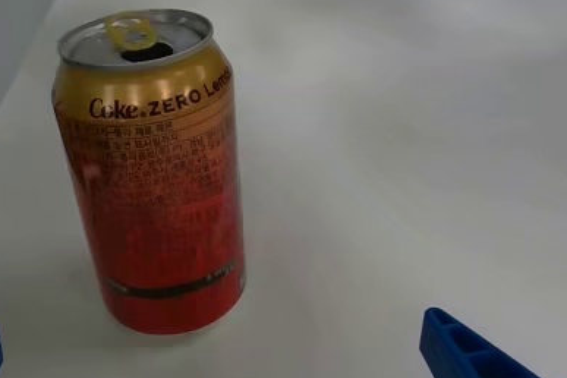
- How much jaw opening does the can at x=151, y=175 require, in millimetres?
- The real-world width of the can at x=151, y=175 is close to 61 millimetres.
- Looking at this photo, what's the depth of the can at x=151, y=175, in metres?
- The depth of the can at x=151, y=175 is 0.196 metres.
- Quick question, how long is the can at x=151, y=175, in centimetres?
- The maximum extent of the can at x=151, y=175 is roughly 13.0 centimetres.
